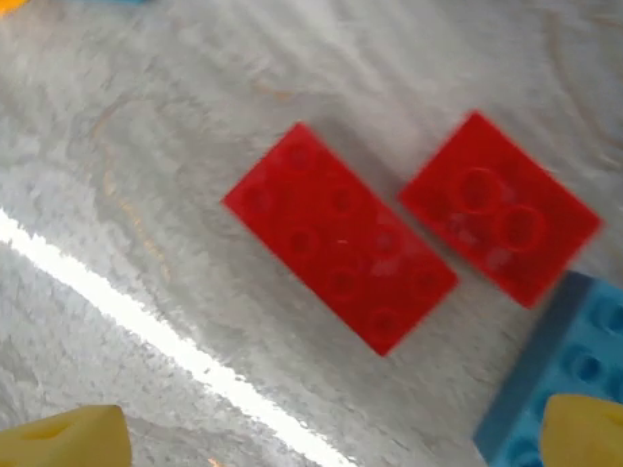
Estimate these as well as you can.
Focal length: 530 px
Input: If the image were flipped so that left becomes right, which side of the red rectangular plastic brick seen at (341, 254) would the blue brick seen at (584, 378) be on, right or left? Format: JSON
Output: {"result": "left"}
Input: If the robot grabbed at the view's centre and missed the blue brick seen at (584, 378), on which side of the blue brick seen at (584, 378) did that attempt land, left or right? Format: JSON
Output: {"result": "left"}
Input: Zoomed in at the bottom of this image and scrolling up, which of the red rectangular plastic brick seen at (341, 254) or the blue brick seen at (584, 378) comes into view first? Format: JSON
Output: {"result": "the blue brick"}
